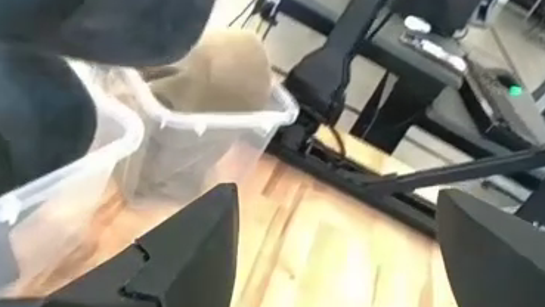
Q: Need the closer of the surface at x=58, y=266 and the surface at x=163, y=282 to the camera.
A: the surface at x=163, y=282
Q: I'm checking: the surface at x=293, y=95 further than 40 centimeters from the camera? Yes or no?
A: yes
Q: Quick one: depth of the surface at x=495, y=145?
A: 98.6 centimeters
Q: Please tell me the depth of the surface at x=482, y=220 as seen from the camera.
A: 8.6 centimeters
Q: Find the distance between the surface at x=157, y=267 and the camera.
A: 6.8 centimeters
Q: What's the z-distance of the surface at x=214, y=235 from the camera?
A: 8.2 centimeters
